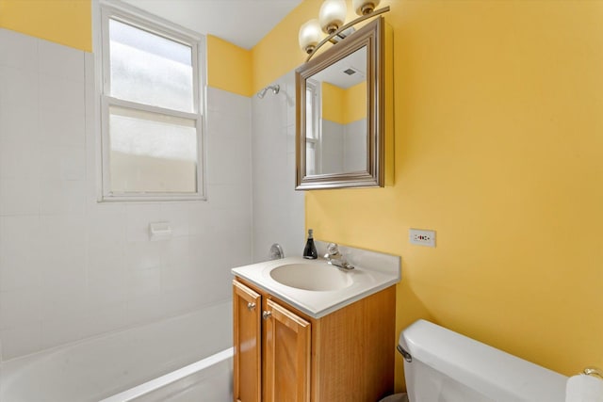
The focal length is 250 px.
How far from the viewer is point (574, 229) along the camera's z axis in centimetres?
75

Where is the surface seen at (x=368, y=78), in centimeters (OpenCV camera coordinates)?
(32, -58, 119)

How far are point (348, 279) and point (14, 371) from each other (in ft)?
5.83

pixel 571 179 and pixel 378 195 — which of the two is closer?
pixel 571 179

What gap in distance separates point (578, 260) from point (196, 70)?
2.46 metres

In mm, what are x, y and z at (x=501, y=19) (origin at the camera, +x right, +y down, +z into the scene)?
(700, -636, 879)

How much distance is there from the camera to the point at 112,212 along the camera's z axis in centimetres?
165

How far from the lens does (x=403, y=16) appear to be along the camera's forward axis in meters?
1.15

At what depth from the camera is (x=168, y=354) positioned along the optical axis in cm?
179

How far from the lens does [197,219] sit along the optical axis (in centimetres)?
202

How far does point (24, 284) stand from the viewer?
4.57 ft

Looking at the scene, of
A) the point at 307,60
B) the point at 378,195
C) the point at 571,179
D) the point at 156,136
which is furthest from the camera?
the point at 156,136

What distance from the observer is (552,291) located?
2.61 feet

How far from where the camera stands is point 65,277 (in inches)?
59.2

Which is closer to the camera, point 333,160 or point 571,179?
point 571,179

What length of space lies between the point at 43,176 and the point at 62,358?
1.05 metres

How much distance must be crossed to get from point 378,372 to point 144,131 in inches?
81.2

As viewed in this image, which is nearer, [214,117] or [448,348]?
[448,348]

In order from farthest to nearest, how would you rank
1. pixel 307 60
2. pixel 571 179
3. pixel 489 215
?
pixel 307 60
pixel 489 215
pixel 571 179

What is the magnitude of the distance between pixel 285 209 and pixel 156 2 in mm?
1628

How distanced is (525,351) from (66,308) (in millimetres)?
2267

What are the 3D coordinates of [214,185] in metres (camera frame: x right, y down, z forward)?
(-0.73, -0.13, 2.09)

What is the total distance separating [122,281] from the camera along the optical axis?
5.54 ft
